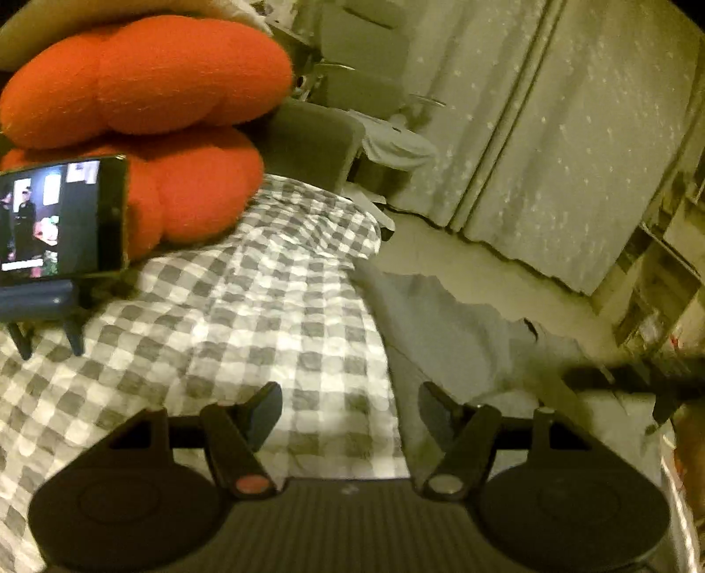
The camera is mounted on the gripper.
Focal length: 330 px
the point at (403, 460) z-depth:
20.0 cm
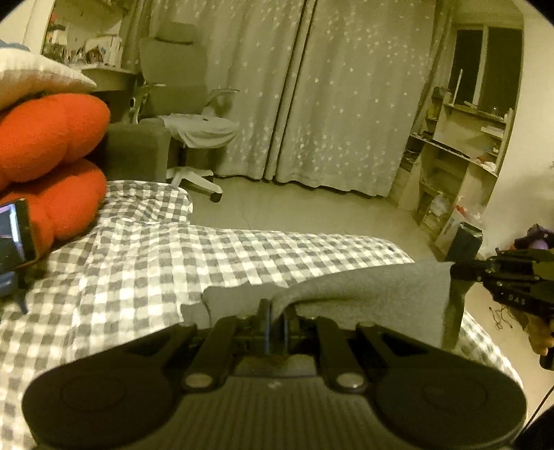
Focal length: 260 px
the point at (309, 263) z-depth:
42.4 cm
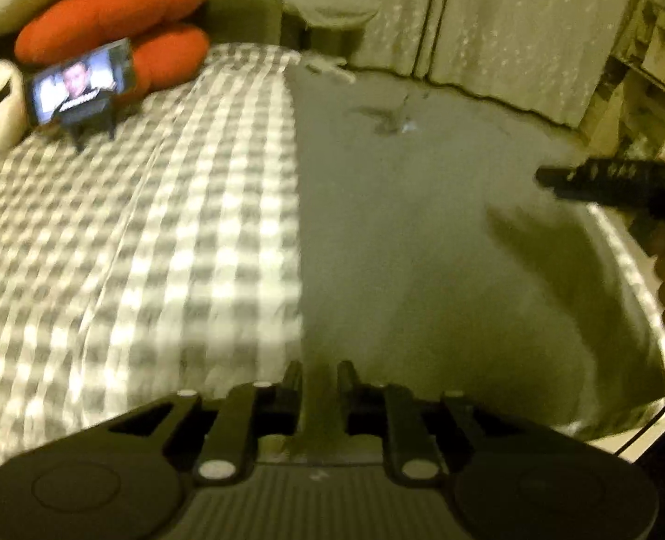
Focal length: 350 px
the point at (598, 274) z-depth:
30.4 cm
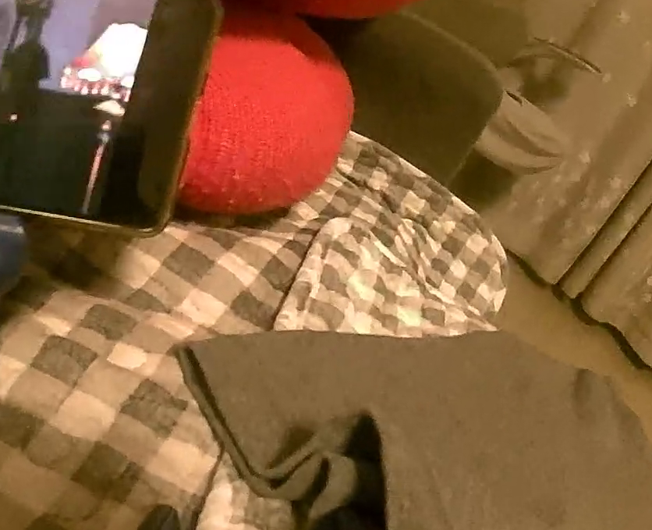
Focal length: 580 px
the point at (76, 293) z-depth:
22.2 cm
